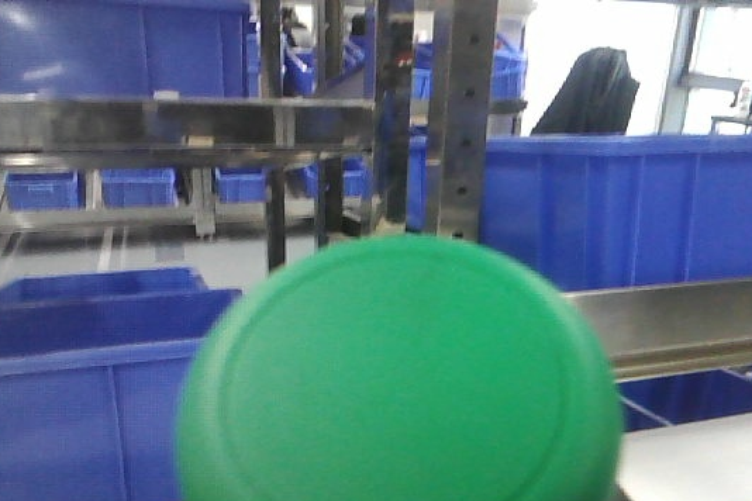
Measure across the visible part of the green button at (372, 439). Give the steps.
Actual span: about 4.5 cm
Endpoints: (176, 439), (620, 439)
Apparent span = 620 - 176 = 444 px
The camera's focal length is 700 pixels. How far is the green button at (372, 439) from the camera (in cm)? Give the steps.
Distance = focal length * actual span / apparent span = 700 * 4.5 / 444 = 7.1 cm
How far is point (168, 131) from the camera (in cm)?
59.9
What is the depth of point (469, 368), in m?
0.073
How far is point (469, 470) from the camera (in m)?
0.067
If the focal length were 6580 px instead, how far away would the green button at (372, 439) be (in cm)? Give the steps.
Distance = focal length * actual span / apparent span = 6580 * 4.5 / 444 = 66.7 cm
